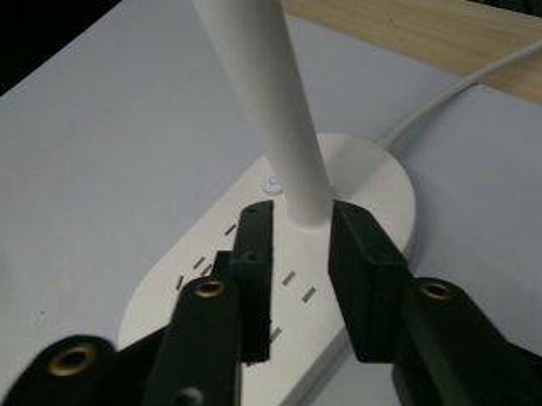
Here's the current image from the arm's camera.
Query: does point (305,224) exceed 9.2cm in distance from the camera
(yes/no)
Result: Yes
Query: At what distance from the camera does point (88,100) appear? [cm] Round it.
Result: Close to 36cm.
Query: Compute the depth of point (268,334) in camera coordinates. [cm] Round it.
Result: The depth is 8cm.
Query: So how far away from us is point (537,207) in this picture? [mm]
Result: 191mm or so.
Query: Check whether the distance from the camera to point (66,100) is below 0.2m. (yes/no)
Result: No
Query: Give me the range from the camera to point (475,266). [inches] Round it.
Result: The camera is 7in from point (475,266).
